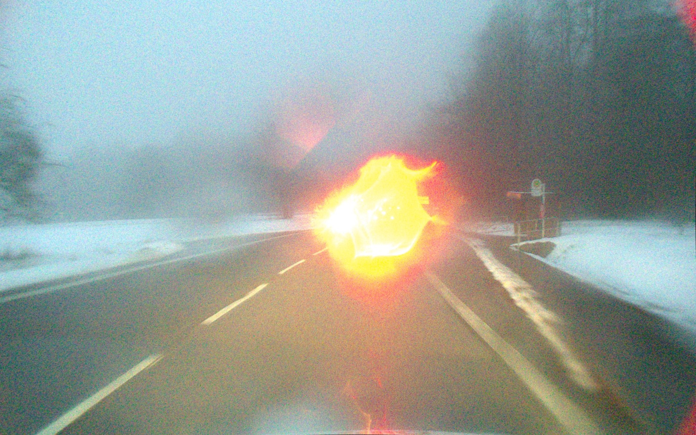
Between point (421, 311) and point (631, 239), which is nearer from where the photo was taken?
point (421, 311)

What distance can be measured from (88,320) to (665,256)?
589 inches

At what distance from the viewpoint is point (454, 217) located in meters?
68.7

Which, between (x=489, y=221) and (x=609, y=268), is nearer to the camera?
(x=609, y=268)

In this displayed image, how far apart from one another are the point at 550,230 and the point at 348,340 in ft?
86.1

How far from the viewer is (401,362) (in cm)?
602

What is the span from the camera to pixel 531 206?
3111 cm

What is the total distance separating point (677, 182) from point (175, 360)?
24.1m

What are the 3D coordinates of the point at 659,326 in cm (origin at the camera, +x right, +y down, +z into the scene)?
(398, 140, 762)

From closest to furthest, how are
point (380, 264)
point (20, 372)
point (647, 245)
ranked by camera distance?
point (20, 372) < point (380, 264) < point (647, 245)

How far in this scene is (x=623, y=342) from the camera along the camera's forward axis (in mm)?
6694

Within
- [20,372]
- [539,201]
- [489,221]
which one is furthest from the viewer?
[489,221]

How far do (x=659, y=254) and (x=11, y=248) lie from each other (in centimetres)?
2025

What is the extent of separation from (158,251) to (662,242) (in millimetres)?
17830

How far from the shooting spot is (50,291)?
394 inches

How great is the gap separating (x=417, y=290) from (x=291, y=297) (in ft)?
9.44

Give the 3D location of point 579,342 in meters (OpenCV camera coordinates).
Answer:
(2.59, 1.41, 6.73)

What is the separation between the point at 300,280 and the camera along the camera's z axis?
1271 centimetres

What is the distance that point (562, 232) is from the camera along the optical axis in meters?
30.9

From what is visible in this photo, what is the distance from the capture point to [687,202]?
24.1 m

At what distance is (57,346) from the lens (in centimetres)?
611

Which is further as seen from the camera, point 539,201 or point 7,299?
point 539,201

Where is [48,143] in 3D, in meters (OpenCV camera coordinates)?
(-10.04, -2.21, 19.24)
